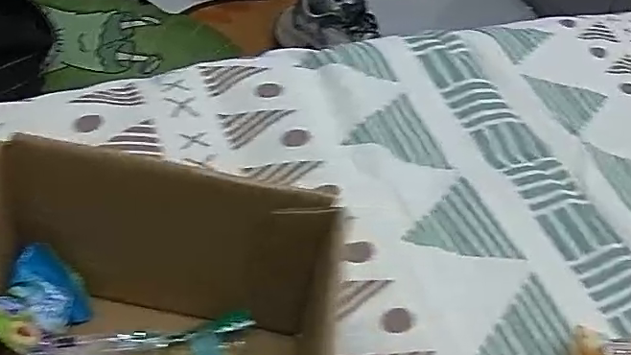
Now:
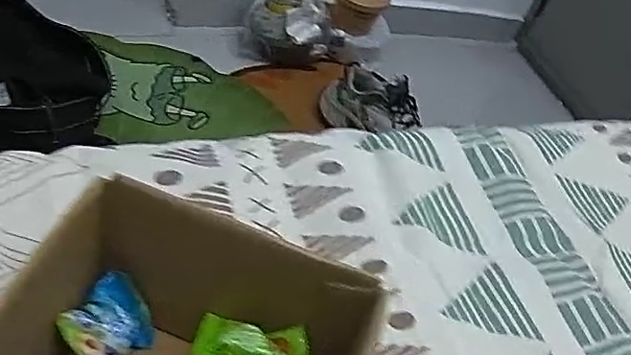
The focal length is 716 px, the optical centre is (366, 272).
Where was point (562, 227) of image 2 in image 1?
[534, 132]
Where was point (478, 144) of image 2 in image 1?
[433, 49]
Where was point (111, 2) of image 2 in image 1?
out of view
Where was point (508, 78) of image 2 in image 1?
out of view
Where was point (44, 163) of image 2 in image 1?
out of view
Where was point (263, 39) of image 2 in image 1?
out of view
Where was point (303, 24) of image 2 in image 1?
out of view
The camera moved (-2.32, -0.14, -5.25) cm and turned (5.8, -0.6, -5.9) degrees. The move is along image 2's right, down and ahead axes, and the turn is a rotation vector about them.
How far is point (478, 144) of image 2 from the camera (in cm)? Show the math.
Match in image 1: (433, 49)
Lens distortion: too large to triangulate
Depth ~ 60.6 cm
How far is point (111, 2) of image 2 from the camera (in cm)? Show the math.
Match in image 1: out of view, so can't triangulate
Depth ~ 138.3 cm
